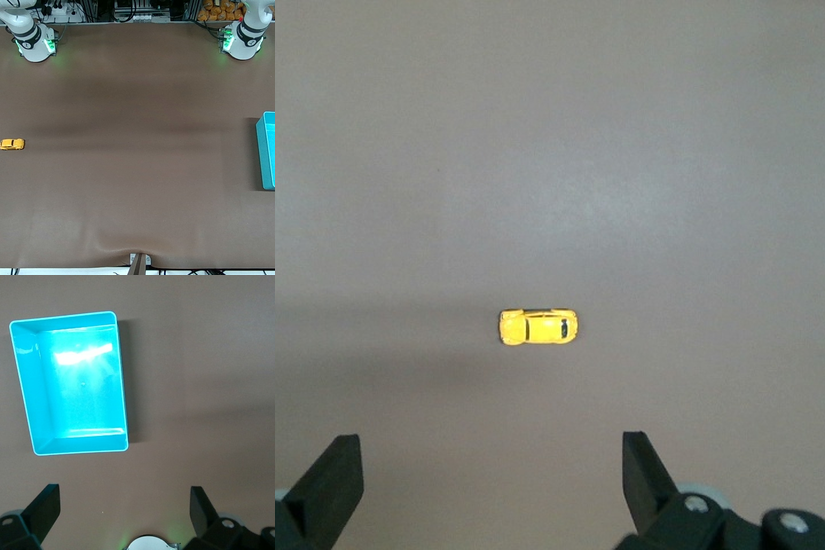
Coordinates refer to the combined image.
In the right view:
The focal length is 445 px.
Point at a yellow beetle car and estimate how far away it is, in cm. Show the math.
Pixel: (539, 326)
Edges: (499, 328), (577, 325)
Size in pixels = √((577 − 499)² + (328 − 325)²) = 78 px
True size ≈ 10.9 cm
Depth = focal length × true size ÷ size in pixels = 445 × 10.9 ÷ 78 = 62.2 cm
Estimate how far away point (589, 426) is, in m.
0.639
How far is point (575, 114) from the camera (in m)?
0.604
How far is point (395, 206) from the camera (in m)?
0.613
